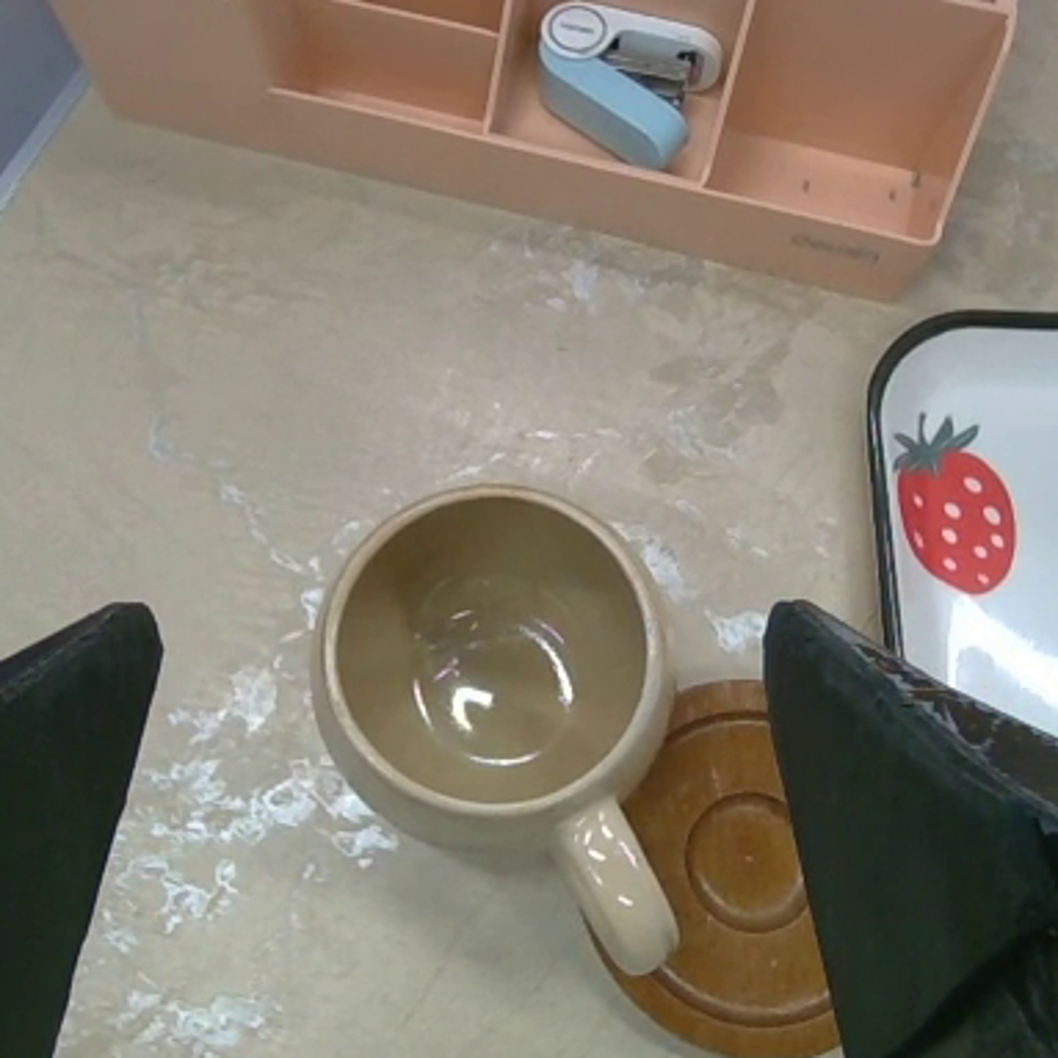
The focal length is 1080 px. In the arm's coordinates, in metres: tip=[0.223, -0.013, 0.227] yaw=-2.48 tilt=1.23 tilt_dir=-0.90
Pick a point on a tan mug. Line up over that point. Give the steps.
Tan mug: pixel (493, 691)
Spot straight below the gripper: (493, 779)
Gap right in the picture ≈ -0.001 m
Gap up in the picture ≈ 0.027 m
Picture right, in the arm's axes = (cos(yaw), sin(yaw)) = (cos(-2.48), sin(-2.48)) = (-0.789, -0.614)
Picture up, in the arm's axes = (-sin(yaw), cos(yaw)) = (0.614, -0.789)
Move = gap right * picture right + gap up * picture up = -0.001 * (-0.789, -0.614) + 0.027 * (0.614, -0.789) = (0.017, -0.021) m
New position = tip + move = (0.223, -0.013) + (0.017, -0.021) = (0.240, -0.034) m
Length of the move = sqrt(0.017^2 + (-0.021)^2) = 0.027 m
Already lined up (within 0.02 m)? 0.027 >= 0.02, so no
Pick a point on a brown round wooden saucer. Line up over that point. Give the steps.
Brown round wooden saucer: pixel (744, 990)
Spot straight below the gripper: (493, 779)
Gap right in the picture ≈ 0.074 m
Gap up in the picture ≈ -0.060 m
Picture right, in the arm's axes = (cos(yaw), sin(yaw)) = (cos(-2.48), sin(-2.48)) = (-0.789, -0.614)
Picture up, in the arm's axes = (-sin(yaw), cos(yaw)) = (0.614, -0.789)
Move = gap right * picture right + gap up * picture up = 0.074 * (-0.789, -0.614) + (-0.060) * (0.614, -0.789) = (-0.095, 0.002) m
New position = tip + move = (0.223, -0.013) + (-0.095, 0.002) = (0.128, -0.011) m
Length of the move = sqrt((-0.095)^2 + 0.002^2) = 0.095 m
Already lined up (within 0.02 m)? 0.095 >= 0.02, so no
